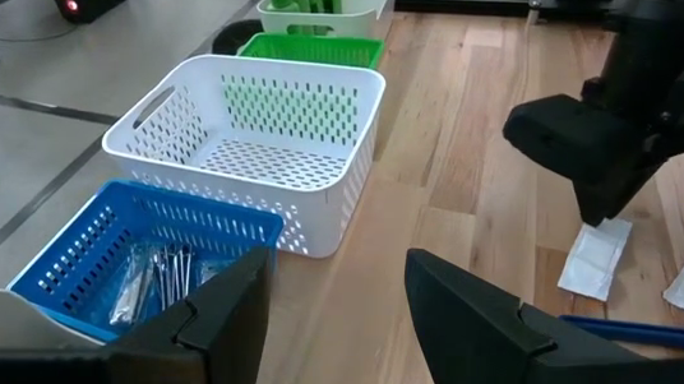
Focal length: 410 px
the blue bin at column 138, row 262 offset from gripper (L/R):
left: 5.7 in
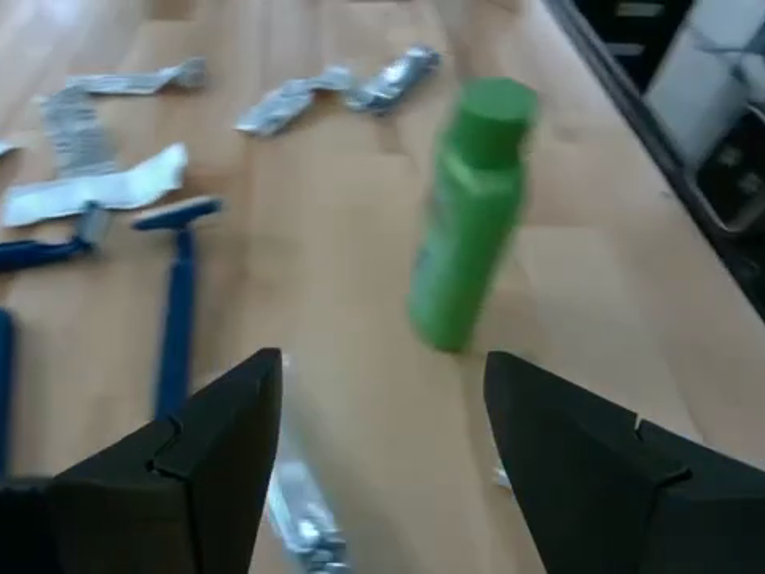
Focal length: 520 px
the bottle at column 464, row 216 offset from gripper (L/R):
right: 1.1 in
